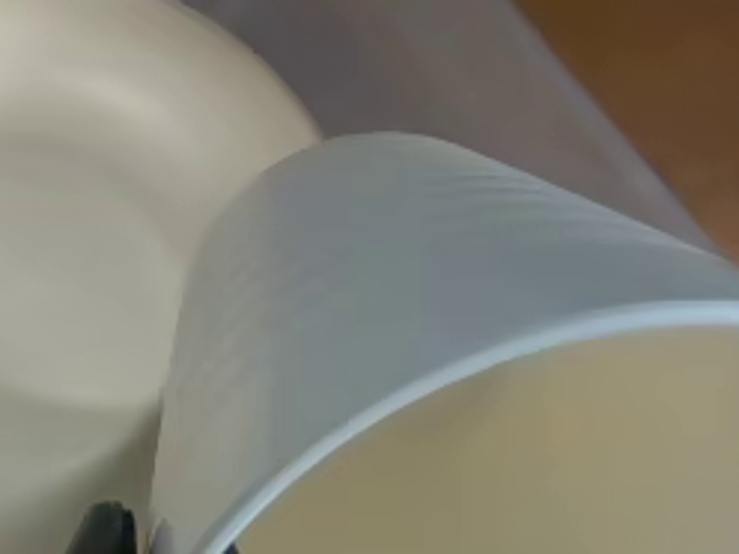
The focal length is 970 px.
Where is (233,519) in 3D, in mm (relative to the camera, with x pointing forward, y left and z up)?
(76, 11, -19)

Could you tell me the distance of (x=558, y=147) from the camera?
11.99 inches

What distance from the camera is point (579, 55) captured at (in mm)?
484

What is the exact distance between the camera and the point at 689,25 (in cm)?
51.7

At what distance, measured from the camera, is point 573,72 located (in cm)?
47.9

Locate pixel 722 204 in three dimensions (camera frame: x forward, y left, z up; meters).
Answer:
(0.487, -0.158, 0.035)

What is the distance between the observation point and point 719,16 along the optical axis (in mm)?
526

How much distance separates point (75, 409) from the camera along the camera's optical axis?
1.012 feet

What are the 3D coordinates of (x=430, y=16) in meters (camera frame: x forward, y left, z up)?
(0.314, -0.018, 0.083)

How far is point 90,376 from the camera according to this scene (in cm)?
31.5

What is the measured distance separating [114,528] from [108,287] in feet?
0.836

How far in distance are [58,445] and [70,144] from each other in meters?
0.108

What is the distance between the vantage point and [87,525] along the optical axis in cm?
8.5

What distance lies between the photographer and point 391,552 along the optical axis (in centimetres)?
14.9
